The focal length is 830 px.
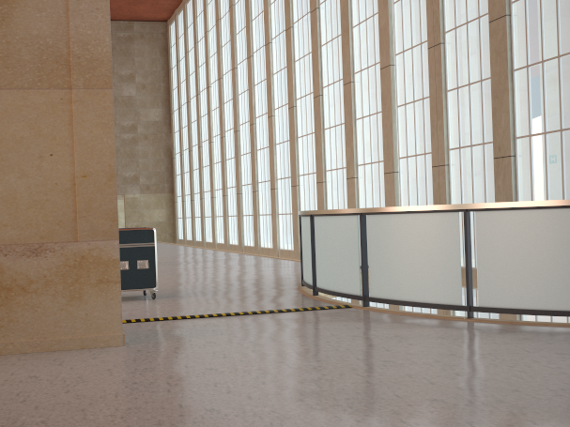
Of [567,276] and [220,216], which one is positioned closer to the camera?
[567,276]

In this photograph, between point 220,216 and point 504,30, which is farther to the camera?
point 220,216

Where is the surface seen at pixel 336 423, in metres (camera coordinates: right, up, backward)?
(0.42, -1.71, -6.77)

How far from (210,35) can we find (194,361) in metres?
44.5

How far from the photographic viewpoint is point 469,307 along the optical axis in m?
12.8

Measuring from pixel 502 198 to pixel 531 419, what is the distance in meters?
15.3

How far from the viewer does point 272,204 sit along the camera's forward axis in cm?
4040

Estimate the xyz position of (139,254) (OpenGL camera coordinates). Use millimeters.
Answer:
(-3085, -876, -17442)

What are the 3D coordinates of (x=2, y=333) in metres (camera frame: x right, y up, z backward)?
(-3.74, -1.59, -10.76)

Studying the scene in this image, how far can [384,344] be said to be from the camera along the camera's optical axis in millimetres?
10693

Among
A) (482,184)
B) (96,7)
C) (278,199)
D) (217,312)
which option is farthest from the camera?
(278,199)

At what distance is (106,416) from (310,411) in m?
1.79

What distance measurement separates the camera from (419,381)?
8.36m

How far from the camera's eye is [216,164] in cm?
5192

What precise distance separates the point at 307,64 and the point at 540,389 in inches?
1131

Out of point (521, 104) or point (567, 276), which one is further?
point (521, 104)

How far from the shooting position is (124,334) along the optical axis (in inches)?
442

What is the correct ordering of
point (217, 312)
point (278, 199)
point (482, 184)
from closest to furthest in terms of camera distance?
point (217, 312)
point (482, 184)
point (278, 199)

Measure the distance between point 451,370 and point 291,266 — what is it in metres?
18.0

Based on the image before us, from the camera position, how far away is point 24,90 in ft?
35.8

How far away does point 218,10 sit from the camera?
4946cm

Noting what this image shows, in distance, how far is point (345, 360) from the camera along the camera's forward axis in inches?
379

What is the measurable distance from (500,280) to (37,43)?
741cm
